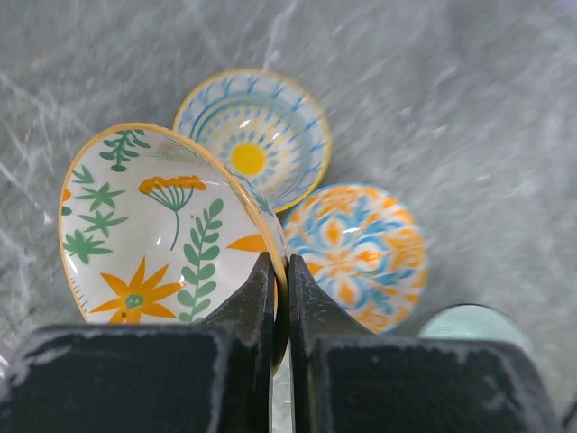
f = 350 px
Which is farther from the spot the photo was taken from, the white bowl at pixel <153, 226> or the spot at <334, 48>?
=> the spot at <334, 48>
For the spot at <326, 171> and the spot at <325, 302>, how much farther from the camera is the first?
=> approximately 25.0 centimeters
Estimate the distance from the camera to the spot at <70, 79>.
=> approximately 31.8 centimeters
